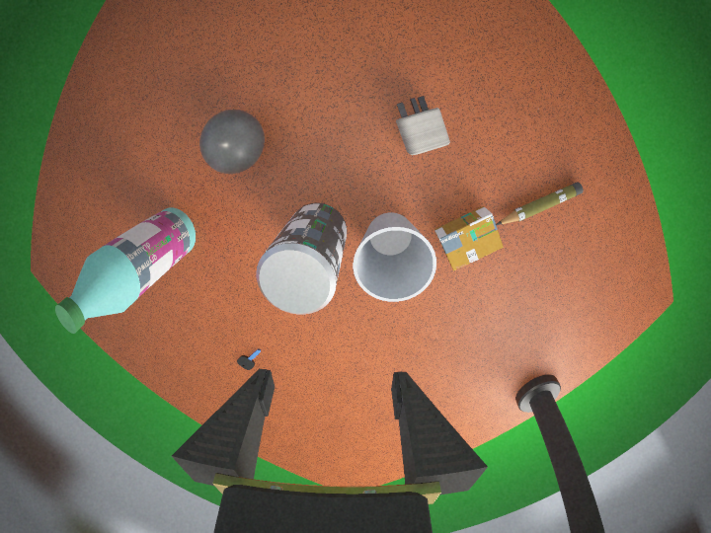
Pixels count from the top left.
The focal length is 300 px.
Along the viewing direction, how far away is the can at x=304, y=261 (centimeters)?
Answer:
22.4 cm
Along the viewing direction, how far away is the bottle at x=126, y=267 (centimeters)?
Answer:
22.9 cm
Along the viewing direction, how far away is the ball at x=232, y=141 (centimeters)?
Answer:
23.9 cm
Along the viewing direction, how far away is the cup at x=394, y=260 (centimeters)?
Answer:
33.8 cm
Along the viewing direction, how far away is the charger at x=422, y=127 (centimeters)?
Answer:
24.6 cm
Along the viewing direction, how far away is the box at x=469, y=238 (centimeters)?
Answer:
30.6 cm
